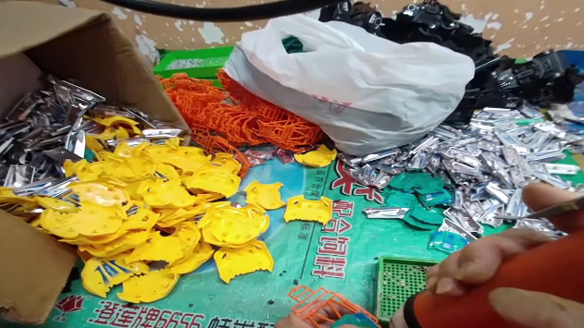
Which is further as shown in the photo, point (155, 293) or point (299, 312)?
point (155, 293)

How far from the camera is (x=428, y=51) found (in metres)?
0.421

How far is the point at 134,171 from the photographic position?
1.424 feet

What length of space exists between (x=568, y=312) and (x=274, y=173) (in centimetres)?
44.0

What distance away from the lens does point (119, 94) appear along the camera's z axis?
20.84 inches

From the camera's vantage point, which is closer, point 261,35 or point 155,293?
point 155,293

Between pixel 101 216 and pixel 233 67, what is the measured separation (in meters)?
0.377

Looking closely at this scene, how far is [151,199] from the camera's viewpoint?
1.236 feet

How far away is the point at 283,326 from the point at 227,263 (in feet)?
0.480

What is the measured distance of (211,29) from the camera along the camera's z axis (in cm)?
86.3

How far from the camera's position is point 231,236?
0.354 meters

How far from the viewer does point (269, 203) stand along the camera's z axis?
43.4cm

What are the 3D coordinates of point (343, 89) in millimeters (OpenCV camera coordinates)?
(69, -125, 417)

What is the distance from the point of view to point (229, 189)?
0.420 metres

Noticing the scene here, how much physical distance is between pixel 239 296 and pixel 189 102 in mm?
426

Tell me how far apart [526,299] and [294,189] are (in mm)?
385

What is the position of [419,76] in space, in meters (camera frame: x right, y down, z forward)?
(0.162, -0.143, 0.400)

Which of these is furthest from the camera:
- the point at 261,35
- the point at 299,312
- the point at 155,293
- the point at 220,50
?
the point at 220,50

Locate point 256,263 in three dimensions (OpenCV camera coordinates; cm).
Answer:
(-4.4, 16.2, 33.9)

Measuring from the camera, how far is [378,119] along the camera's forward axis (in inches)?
17.13

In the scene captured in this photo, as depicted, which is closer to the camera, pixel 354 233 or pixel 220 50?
pixel 354 233

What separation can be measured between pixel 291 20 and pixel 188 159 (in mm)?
293

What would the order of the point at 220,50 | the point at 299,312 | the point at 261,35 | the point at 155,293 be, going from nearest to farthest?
the point at 299,312 < the point at 155,293 < the point at 261,35 < the point at 220,50
